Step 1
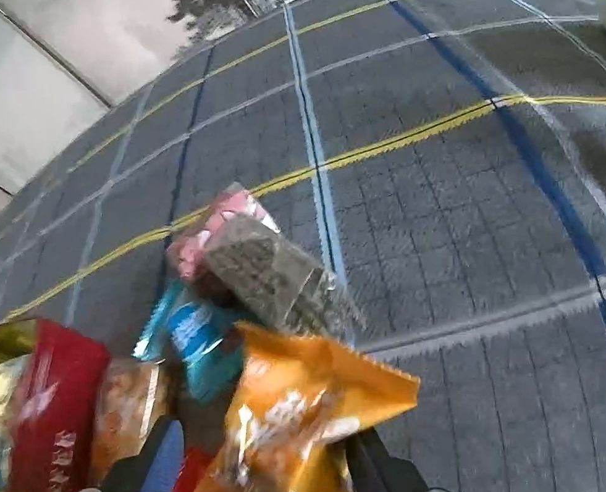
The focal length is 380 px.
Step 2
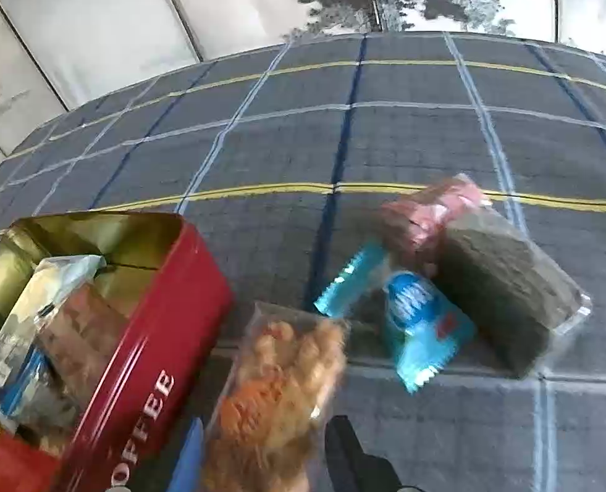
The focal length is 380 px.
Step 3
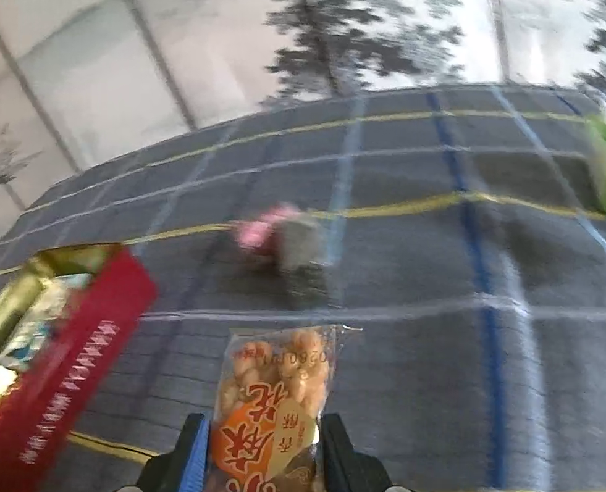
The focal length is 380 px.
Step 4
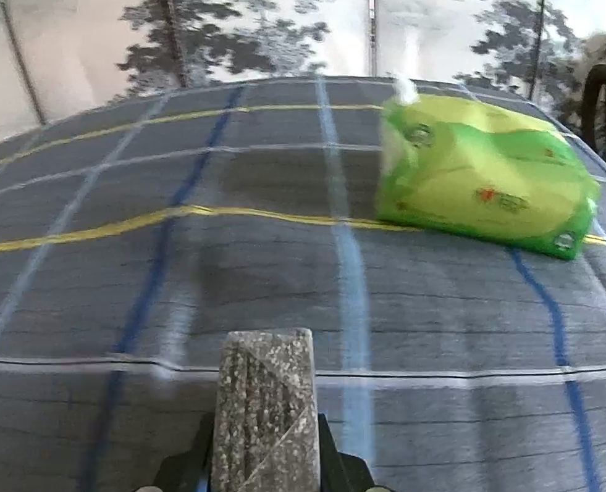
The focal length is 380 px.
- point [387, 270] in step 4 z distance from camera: 19.1 centimeters
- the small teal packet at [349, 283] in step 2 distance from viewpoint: 15.2 centimeters
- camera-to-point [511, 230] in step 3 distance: 24.3 centimeters
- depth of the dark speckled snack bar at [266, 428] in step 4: 8.5 centimeters
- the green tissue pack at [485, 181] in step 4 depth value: 18.7 centimeters
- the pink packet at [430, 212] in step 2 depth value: 15.3 centimeters
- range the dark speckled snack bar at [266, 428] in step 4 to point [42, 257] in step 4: 22.0 centimeters
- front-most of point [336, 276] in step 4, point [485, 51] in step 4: Point [336, 276] in step 4
